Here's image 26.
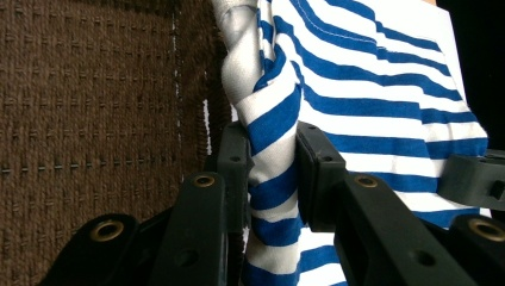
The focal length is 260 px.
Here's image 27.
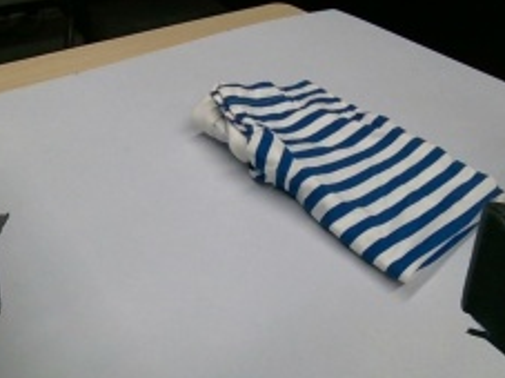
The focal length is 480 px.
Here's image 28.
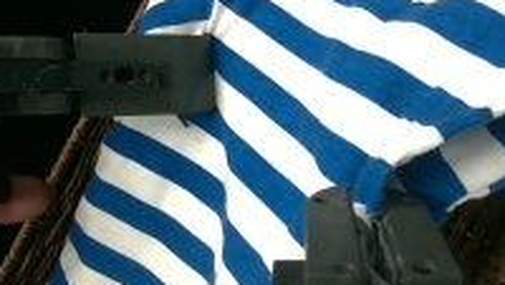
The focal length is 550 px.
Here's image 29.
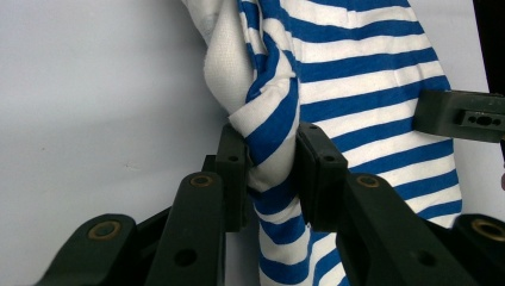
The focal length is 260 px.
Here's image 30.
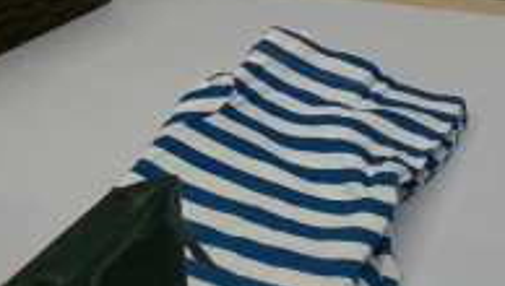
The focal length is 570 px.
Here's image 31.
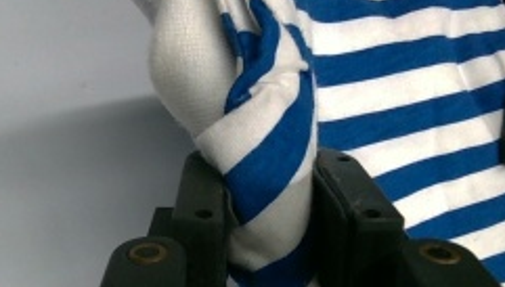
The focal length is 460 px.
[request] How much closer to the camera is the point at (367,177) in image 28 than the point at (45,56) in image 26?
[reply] 11cm
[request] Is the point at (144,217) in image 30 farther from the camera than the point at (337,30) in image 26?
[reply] no
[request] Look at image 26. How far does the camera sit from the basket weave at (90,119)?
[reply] approximately 22cm
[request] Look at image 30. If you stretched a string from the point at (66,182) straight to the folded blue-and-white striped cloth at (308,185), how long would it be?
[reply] approximately 14cm
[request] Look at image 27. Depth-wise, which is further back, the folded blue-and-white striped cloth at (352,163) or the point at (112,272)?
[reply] the folded blue-and-white striped cloth at (352,163)
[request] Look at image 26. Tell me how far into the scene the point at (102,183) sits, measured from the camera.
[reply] approximately 22cm
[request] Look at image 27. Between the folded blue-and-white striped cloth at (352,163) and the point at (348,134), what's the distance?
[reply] approximately 4cm
